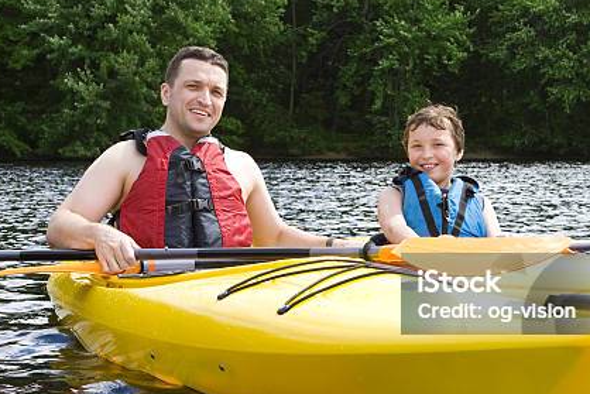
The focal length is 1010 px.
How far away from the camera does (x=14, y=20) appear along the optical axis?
94.6 feet

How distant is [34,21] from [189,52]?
75.3 feet

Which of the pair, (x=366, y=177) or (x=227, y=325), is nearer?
(x=227, y=325)

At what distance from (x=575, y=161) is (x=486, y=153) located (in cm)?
443

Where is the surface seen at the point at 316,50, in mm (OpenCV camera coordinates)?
(727, -4869, 33402)

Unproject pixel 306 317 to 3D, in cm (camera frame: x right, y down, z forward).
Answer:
(4, 42, 349)

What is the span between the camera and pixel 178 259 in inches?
170

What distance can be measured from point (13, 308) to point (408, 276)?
335cm

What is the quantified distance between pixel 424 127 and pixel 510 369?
2316mm

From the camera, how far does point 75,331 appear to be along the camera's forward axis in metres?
5.25

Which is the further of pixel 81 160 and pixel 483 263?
pixel 81 160

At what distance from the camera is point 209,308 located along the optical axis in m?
3.92

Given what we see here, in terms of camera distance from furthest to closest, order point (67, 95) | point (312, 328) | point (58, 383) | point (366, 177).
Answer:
point (67, 95) > point (366, 177) > point (58, 383) > point (312, 328)

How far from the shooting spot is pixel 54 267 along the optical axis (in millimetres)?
4374

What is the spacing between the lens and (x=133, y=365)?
4576 millimetres

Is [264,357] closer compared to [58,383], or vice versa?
[264,357]

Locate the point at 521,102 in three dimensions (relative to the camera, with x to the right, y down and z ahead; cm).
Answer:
(738, -308, 3262)

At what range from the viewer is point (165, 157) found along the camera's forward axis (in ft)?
15.8

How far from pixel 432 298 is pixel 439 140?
181 centimetres

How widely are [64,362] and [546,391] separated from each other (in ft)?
9.11

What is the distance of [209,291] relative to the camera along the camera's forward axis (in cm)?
409

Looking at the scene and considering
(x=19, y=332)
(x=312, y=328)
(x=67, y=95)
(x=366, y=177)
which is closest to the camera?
(x=312, y=328)

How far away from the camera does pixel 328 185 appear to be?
17.7 metres
